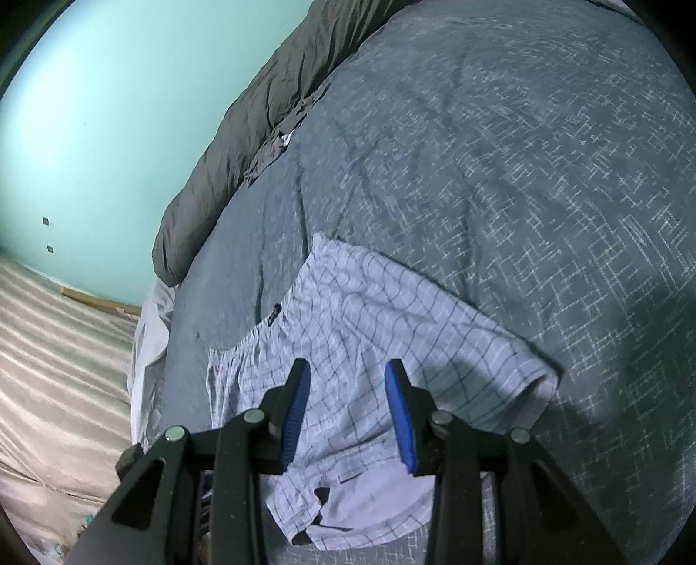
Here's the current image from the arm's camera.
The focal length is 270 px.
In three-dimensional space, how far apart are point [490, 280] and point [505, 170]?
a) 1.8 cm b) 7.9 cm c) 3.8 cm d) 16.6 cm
b
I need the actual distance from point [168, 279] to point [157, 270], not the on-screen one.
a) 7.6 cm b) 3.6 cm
a
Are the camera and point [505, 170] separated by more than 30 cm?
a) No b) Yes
a
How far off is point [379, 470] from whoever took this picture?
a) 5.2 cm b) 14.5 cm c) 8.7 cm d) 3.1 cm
b
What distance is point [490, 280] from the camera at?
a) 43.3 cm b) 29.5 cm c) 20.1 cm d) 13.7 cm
d
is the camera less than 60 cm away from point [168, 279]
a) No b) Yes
a
